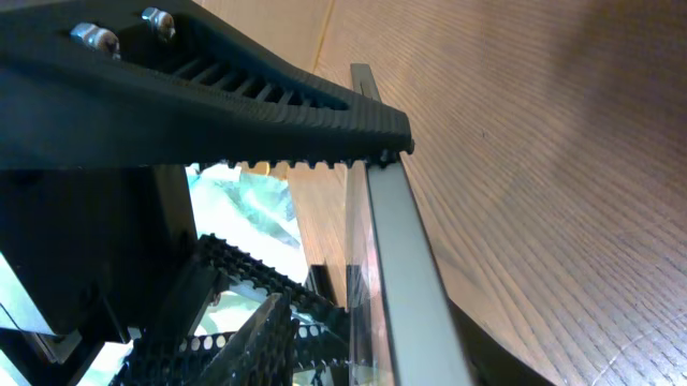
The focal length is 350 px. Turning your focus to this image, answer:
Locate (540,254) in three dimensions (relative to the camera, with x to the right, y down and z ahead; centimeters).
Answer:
(11.1, 3.5, 19.3)

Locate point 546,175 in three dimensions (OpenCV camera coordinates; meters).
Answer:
(0.117, -0.009, 0.195)

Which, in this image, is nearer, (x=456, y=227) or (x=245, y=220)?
(x=456, y=227)

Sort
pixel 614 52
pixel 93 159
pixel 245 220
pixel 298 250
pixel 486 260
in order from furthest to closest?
pixel 298 250
pixel 245 220
pixel 486 260
pixel 614 52
pixel 93 159

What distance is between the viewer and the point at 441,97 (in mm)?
297

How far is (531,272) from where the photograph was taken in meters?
0.196

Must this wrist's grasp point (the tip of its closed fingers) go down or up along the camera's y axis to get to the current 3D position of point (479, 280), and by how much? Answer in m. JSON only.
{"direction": "down", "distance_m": 0.025}

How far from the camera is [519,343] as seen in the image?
0.649 ft

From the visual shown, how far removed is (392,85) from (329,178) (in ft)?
0.639

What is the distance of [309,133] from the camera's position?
6.3 cm

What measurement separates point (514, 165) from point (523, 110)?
35 mm

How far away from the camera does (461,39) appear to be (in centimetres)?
28.2

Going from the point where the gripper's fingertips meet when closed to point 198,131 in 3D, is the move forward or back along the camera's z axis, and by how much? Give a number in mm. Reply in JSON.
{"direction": "back", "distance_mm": 40}

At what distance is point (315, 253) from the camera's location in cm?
55.6

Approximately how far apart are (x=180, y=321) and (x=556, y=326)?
17.9 centimetres

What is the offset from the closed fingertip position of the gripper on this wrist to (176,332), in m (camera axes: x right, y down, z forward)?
(-0.056, 0.014, 0.023)

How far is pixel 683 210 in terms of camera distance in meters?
0.138

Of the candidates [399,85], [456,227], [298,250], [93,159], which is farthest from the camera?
[298,250]

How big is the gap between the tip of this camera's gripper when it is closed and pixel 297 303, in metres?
0.040

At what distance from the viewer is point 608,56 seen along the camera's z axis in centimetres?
17.2

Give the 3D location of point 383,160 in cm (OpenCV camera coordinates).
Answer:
(0.9, -0.6, 6.9)

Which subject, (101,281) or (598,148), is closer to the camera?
(101,281)

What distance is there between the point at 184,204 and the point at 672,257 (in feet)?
0.638

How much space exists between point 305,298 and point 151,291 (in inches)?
2.18

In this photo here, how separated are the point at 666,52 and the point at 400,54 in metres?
0.253

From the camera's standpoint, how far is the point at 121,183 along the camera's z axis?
0.328 ft

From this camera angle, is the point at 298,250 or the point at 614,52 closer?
the point at 614,52
